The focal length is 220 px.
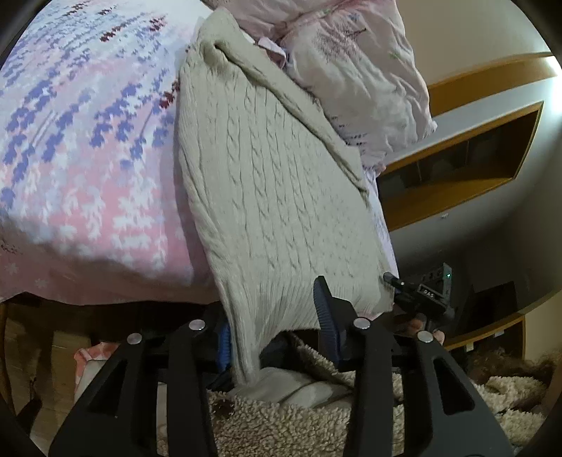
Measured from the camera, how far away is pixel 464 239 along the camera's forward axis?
176.5 cm

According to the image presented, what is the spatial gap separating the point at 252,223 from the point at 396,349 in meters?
0.103

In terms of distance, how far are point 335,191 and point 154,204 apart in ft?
0.848

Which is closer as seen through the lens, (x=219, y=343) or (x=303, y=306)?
(x=219, y=343)

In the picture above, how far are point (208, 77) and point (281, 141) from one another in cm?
10.0

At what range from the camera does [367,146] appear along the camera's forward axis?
57.7cm

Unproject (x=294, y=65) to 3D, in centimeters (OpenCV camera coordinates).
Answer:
(3.2, -34.7, 36.2)

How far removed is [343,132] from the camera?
533mm

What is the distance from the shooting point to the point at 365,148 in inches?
23.37

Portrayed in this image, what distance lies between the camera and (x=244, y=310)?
9.3 centimetres

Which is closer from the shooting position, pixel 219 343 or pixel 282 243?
pixel 219 343

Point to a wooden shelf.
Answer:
[457, 169]

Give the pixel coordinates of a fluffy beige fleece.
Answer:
(281, 418)

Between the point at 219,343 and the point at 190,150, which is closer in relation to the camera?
the point at 219,343

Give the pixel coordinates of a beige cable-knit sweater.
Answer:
[267,190]

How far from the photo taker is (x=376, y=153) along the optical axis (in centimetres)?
61.0

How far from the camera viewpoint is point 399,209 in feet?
5.625

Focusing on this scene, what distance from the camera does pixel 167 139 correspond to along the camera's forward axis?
0.343ft

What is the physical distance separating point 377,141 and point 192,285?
623mm

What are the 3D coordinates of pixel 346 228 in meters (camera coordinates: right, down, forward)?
(0.091, 0.000, 0.282)
